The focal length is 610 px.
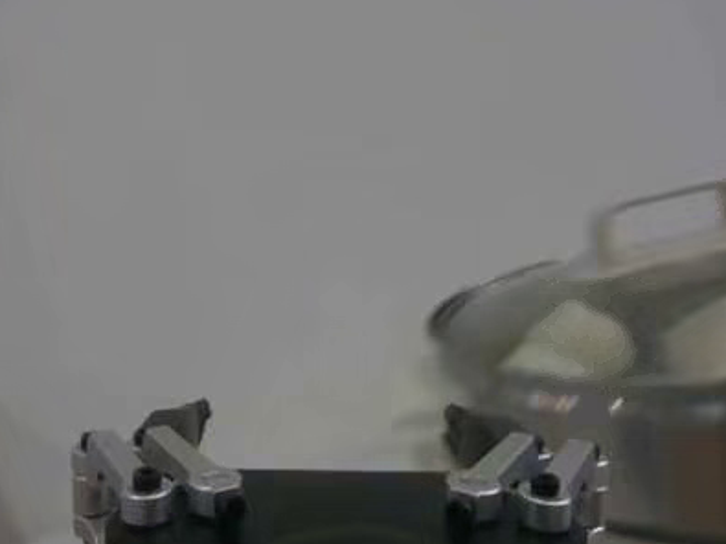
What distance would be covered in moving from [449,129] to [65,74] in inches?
13.63

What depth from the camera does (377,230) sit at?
1.863ft

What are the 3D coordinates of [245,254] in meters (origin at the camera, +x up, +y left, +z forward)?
(0.016, 0.111, 0.558)

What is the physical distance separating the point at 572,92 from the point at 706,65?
12.2cm

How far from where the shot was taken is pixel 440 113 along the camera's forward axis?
55.3 centimetres

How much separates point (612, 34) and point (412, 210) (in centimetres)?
23.5

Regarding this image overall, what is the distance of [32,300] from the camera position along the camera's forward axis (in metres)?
0.542

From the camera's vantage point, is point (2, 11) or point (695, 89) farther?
point (695, 89)

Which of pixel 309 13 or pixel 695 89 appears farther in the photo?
pixel 695 89

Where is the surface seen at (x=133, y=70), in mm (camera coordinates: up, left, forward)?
(178, 203, 514)

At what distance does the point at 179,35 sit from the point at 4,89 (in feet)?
0.533

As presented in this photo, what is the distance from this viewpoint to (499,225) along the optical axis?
58.0 centimetres

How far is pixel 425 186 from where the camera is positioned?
564 mm

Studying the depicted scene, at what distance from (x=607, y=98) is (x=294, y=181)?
0.961 ft

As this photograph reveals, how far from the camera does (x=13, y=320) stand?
0.543 meters

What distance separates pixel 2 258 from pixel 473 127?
450mm

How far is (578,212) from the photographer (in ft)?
1.915

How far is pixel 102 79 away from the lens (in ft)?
1.679

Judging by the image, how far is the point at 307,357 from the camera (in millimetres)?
586

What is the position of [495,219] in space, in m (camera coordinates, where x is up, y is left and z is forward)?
(0.049, -0.122, 0.578)

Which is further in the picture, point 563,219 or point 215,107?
point 563,219
